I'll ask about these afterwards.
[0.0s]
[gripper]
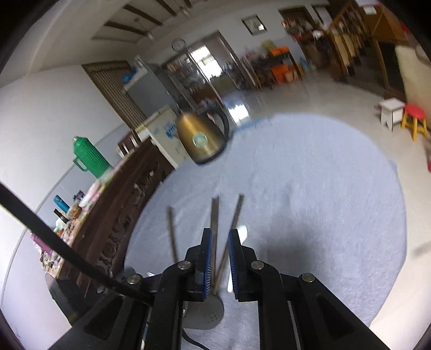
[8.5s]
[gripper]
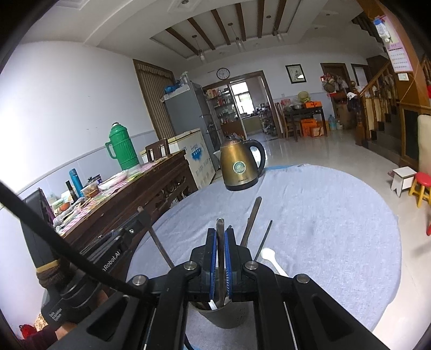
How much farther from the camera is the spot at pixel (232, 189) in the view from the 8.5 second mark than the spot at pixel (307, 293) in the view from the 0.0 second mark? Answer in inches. 26.0
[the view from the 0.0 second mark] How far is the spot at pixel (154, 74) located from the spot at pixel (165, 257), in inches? 113.7
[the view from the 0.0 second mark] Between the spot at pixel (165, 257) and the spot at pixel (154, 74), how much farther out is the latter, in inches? 68.1
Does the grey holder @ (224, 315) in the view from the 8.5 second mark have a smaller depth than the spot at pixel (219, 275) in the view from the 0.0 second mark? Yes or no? yes
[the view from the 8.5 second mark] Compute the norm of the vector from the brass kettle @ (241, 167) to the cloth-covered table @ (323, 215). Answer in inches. 14.9
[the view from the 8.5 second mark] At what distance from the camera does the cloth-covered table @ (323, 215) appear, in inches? 15.2
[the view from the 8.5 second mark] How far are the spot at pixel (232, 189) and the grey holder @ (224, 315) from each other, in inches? 22.2
